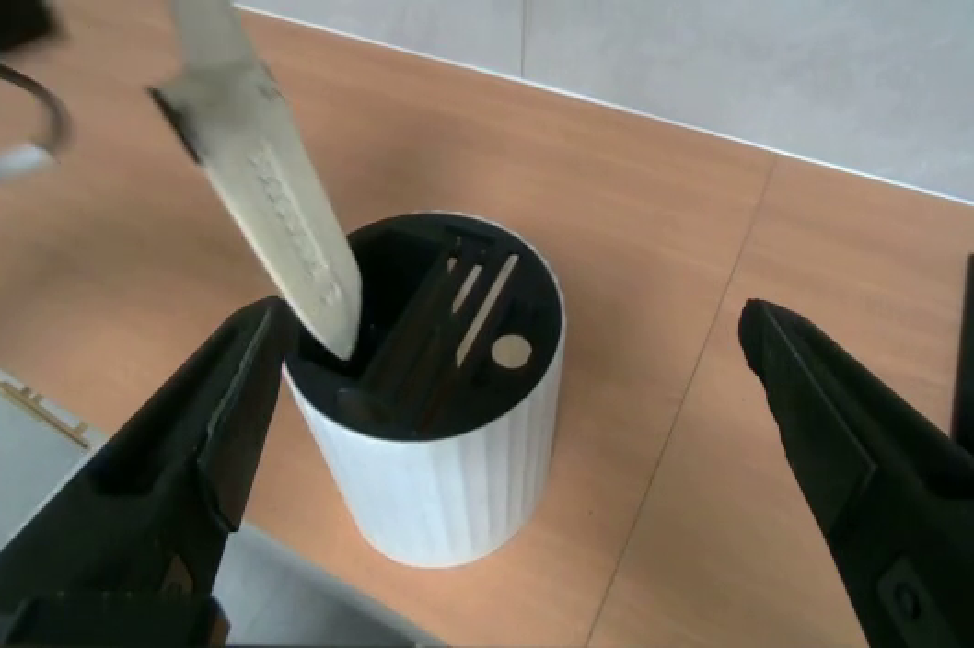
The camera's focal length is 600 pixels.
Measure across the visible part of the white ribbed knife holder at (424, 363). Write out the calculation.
Actual size ≈ 22.0 cm
Edge pixels: (399, 560), (443, 215)
Size in the image = √((443 − 399)² + (560 − 215)²) = 348 px
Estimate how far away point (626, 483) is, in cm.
42.6
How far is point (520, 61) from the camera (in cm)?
69.2
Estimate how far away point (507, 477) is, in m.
0.336
